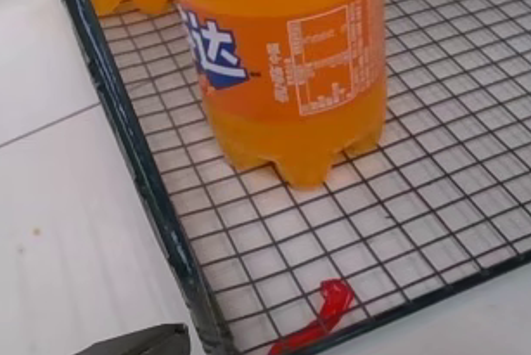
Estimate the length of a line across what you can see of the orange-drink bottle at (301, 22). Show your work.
Actual span ≈ 5.7 cm
Endpoints: (184, 25), (381, 20)
Apparent span = sqrt((381 - 184)^2 + (25 - 20)^2) = 197 px
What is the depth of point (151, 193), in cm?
11.6
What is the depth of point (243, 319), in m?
0.20
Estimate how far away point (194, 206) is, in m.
0.23
